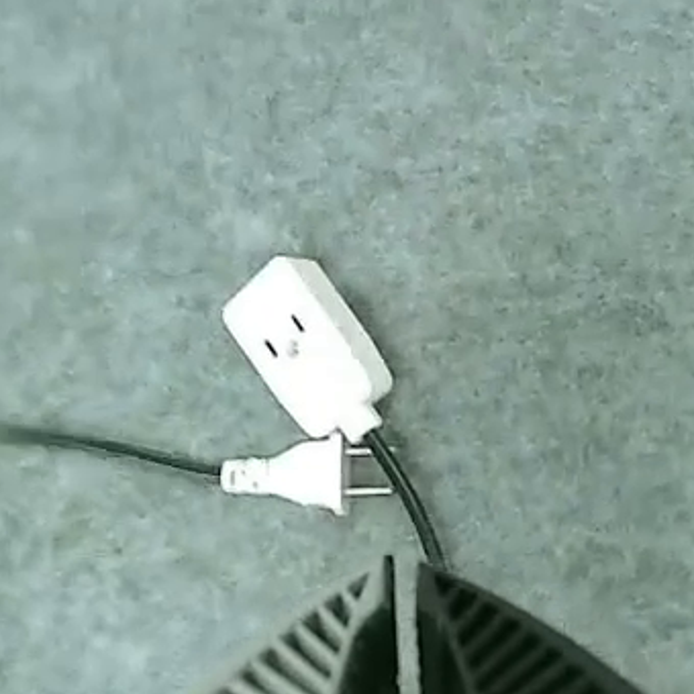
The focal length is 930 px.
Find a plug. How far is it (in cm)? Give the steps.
Pixel: (290, 321)
Edge pixels: (257, 274), (367, 432)
Size in pixels = √((367 - 257)² + (432 - 274)²) = 193 px
True size ≈ 5.2 cm
Depth = focal length · true size / size in pixels = 930 · 5.2 / 193 = 25.1 cm
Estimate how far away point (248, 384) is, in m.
0.255
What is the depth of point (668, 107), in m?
0.265
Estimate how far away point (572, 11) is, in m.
0.264
